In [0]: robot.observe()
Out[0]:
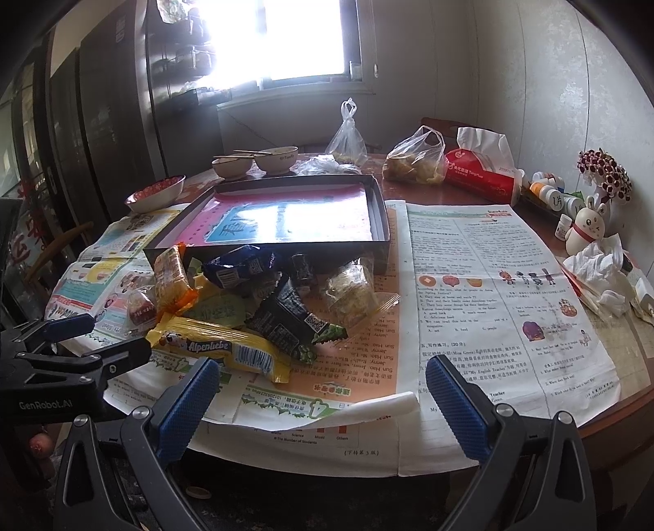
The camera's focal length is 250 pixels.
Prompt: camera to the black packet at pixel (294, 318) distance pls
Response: 17.6 cm.

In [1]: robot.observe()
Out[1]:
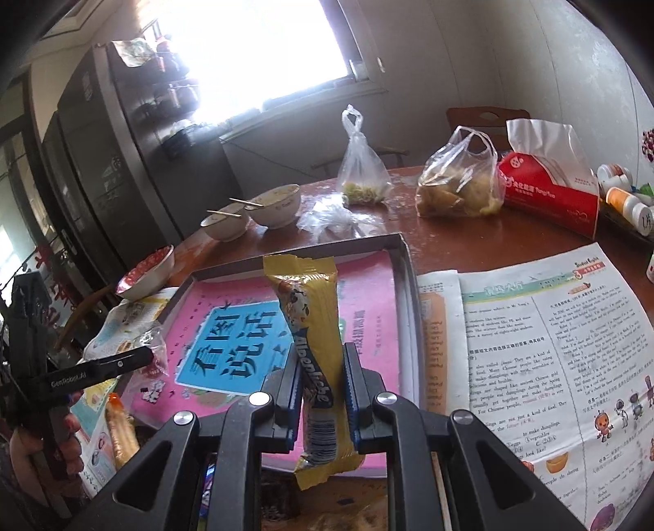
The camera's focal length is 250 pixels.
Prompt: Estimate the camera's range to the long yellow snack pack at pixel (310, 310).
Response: 9.2 cm.

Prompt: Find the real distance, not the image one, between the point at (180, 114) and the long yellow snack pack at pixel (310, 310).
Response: 118.6 cm.

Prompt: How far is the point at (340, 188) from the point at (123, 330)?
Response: 50.6 cm.

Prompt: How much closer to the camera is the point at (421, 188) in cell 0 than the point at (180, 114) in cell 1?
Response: 30.3 cm.

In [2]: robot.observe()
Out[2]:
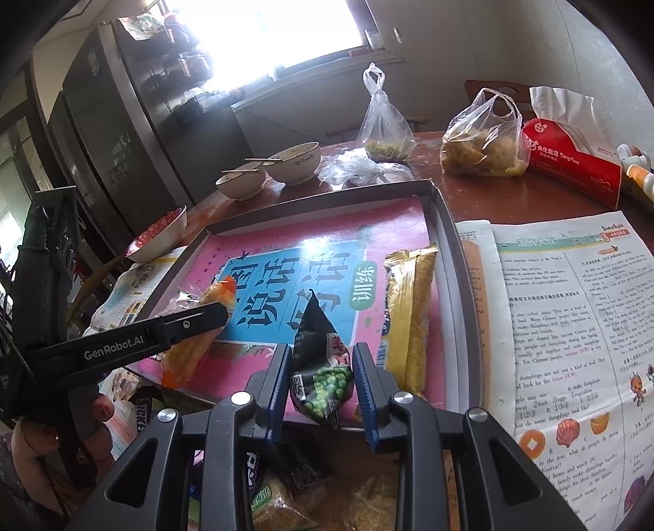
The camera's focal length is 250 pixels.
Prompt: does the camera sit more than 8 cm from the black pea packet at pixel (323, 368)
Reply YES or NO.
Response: YES.

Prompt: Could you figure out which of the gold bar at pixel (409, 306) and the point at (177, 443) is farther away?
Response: The gold bar at pixel (409, 306).

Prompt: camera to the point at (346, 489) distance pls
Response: 8.8 cm.

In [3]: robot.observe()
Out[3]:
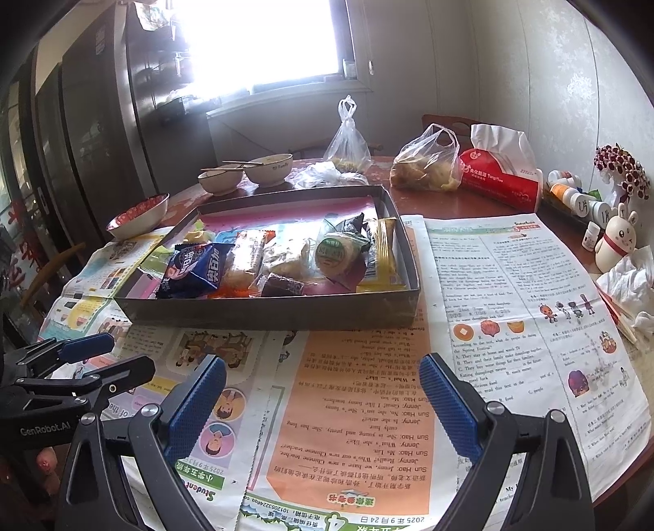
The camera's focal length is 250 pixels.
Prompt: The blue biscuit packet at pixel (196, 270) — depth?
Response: 19.4 cm.

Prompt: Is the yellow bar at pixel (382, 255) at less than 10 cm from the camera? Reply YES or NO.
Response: NO.

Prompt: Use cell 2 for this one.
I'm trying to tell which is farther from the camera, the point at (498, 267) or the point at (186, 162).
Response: The point at (186, 162).

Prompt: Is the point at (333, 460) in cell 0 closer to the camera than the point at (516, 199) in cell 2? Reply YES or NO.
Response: YES.

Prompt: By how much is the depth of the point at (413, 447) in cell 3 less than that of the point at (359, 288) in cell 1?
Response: 12.5 cm.

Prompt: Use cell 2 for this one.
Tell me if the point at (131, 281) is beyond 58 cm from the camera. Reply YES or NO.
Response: NO.

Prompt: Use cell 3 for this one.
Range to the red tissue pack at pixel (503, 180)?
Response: 34.2 cm.

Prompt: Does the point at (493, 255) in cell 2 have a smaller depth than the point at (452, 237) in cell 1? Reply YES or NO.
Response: YES.

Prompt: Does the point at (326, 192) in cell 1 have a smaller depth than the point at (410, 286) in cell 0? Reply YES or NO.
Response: NO.

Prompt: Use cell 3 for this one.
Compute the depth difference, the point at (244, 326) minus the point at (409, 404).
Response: 6.2 cm.

